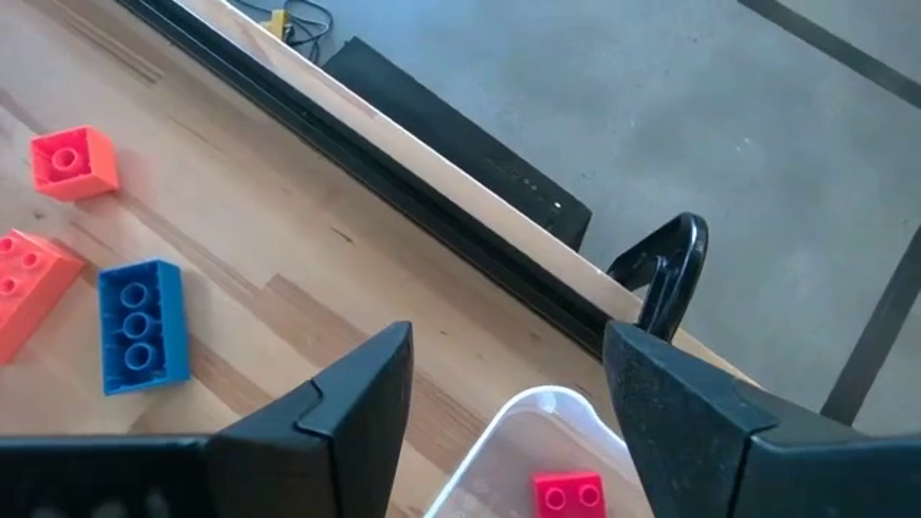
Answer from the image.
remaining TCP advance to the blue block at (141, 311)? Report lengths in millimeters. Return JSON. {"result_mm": 120}
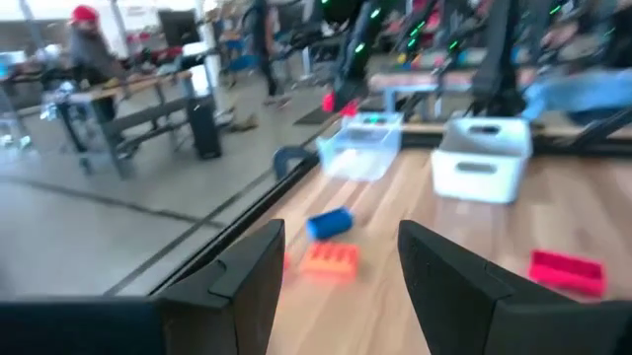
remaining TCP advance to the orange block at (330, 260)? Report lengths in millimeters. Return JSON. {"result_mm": 244}
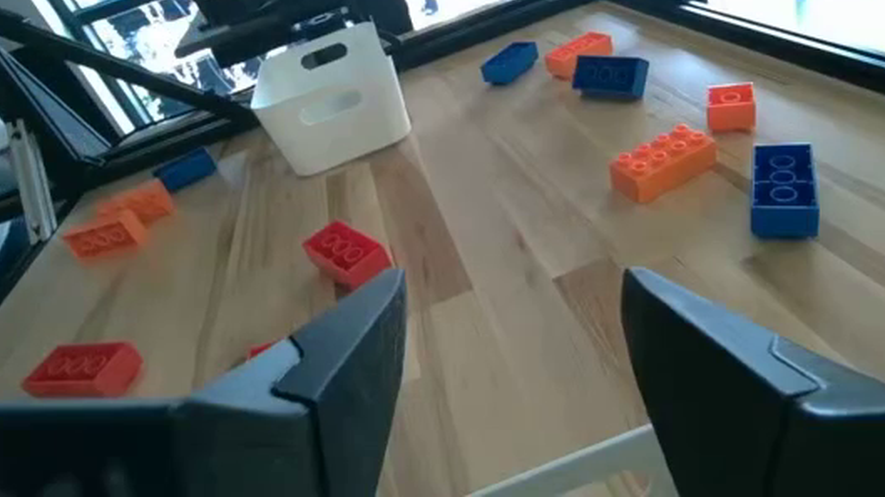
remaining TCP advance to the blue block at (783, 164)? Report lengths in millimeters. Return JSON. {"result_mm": 209}
